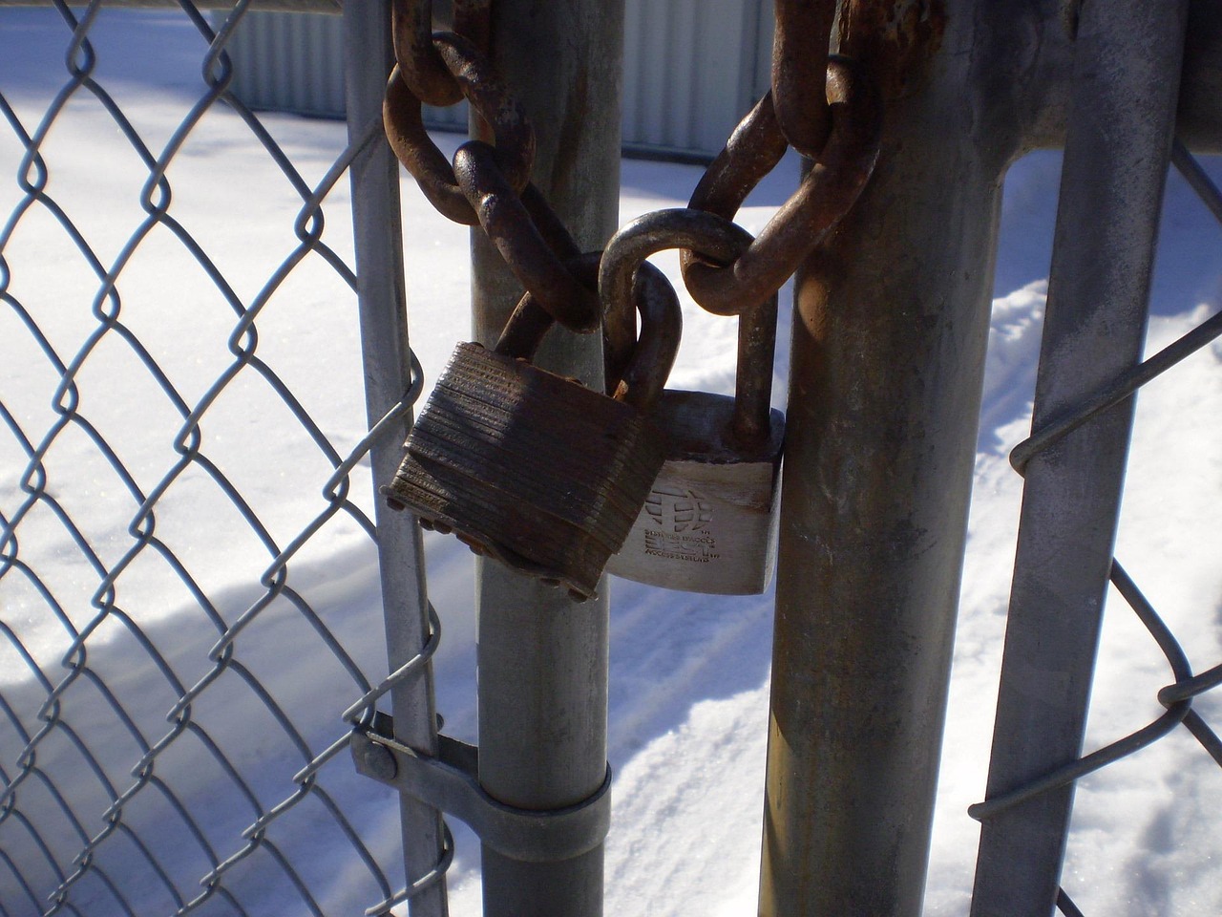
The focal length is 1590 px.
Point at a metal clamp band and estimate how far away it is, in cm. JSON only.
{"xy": [476, 803], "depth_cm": 47.1}
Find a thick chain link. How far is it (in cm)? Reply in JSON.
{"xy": [799, 208], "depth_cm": 31.6}
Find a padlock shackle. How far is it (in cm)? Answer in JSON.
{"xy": [711, 249], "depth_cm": 32.8}
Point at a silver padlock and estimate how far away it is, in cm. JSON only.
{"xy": [715, 479], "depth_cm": 37.7}
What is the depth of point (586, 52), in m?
0.389
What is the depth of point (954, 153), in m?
0.328
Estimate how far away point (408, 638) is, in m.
0.480
